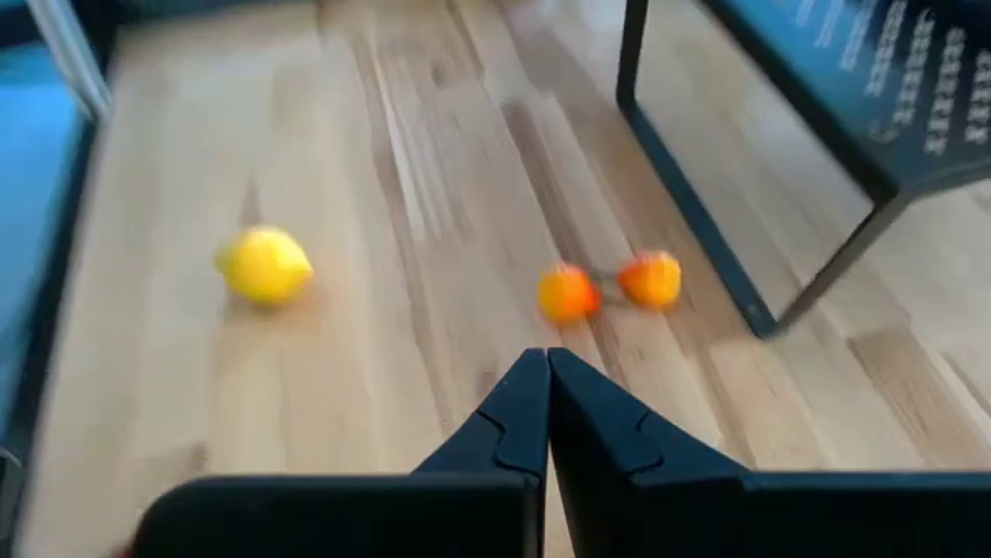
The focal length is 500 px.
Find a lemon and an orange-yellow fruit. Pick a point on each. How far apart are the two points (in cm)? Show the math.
Lemon: pixel (264, 264), depth ≈ 28.7 cm
Orange-yellow fruit: pixel (648, 279), depth ≈ 28.0 cm
Difference in the image plane ≈ 21.8 cm
Depth difference = 28.7 − 28.0 = 0.7 cm
Straight-line distance = √(difference in the image plane² + depth difference²) = √(21.8² + 0.7²) = 21.8 cm
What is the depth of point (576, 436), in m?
0.08
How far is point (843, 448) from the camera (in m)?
0.25
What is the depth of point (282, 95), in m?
0.42
